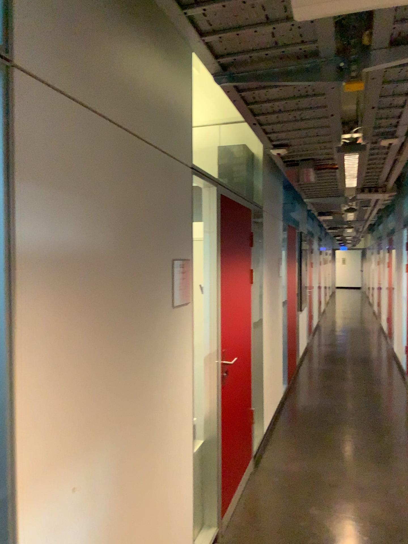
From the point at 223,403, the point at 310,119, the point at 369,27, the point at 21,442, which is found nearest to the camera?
the point at 21,442

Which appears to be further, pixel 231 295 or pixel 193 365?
pixel 231 295

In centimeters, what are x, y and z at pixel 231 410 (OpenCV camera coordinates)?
(20, 103, 322)

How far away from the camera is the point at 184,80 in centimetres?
221

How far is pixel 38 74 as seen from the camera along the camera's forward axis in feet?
3.71

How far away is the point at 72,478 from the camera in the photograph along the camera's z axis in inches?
50.3

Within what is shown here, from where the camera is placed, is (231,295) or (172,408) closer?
(172,408)

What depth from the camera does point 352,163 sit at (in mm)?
2934

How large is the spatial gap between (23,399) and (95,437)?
393 millimetres

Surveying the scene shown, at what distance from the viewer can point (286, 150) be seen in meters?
2.56

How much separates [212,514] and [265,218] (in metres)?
2.73

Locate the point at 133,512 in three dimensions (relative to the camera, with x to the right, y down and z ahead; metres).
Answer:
(-0.25, 0.90, 1.66)

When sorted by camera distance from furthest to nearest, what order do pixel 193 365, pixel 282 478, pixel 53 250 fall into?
1. pixel 282 478
2. pixel 193 365
3. pixel 53 250

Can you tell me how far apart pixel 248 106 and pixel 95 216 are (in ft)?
2.46

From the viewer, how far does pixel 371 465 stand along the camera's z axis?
12.1ft

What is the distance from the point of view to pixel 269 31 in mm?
1247

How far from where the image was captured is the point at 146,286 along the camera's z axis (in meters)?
1.79

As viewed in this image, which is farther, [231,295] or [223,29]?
[231,295]

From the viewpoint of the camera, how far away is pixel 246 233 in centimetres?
349

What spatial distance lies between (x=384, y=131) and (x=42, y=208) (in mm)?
1673

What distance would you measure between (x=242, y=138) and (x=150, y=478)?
334cm

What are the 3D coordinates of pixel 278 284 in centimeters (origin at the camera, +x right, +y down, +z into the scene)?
(82, 20, 495)

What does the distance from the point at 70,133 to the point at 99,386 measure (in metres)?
0.77
